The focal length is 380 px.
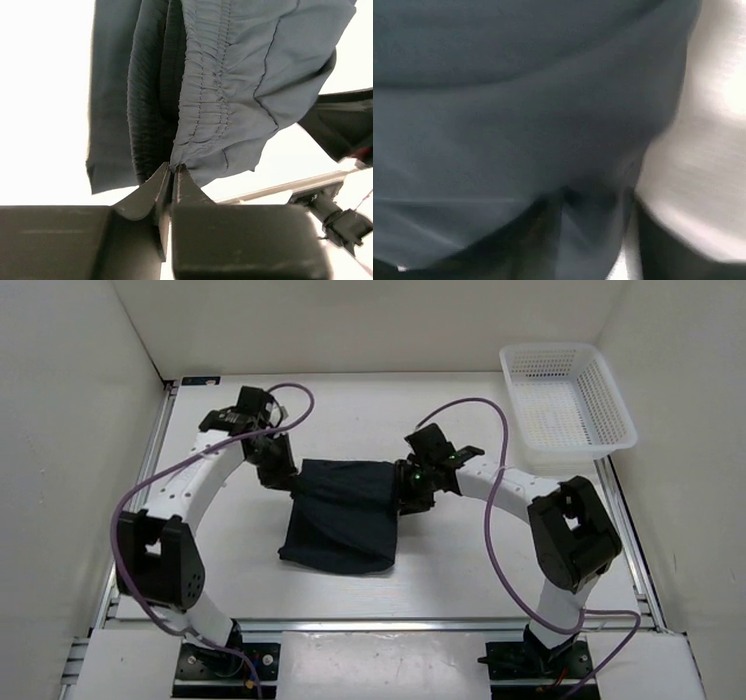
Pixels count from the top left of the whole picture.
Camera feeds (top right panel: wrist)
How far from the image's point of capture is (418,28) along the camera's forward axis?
0.163 meters

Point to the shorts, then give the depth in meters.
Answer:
[491, 60], 0.155 meters

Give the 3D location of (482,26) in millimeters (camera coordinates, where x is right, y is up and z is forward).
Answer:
(-29, 44, 151)

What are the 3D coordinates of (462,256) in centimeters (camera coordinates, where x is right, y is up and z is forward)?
(-2.1, -2.5, 8.4)

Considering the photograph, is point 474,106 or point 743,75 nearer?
point 743,75

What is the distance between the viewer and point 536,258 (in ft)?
0.319

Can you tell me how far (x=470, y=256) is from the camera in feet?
0.275

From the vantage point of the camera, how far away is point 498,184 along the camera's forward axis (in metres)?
0.177

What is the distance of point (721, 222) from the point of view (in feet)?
0.576

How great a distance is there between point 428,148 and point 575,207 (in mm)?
73

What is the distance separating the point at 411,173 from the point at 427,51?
0.063 m

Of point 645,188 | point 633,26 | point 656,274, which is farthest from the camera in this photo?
point 645,188

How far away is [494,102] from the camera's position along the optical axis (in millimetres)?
161

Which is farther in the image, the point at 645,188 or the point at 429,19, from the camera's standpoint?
the point at 645,188

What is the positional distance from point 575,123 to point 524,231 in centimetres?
6.5

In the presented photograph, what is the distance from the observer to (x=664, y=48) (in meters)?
0.133

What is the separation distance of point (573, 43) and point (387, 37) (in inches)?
3.27

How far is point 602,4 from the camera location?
0.132 m
